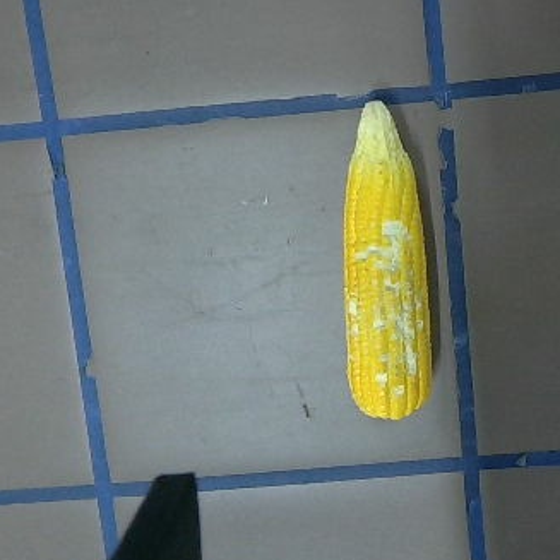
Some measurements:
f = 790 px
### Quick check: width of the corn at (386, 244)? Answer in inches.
Around 1.7 in across.

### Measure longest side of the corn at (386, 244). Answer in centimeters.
About 17.9 cm.

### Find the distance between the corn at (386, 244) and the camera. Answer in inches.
Close to 17.1 in.

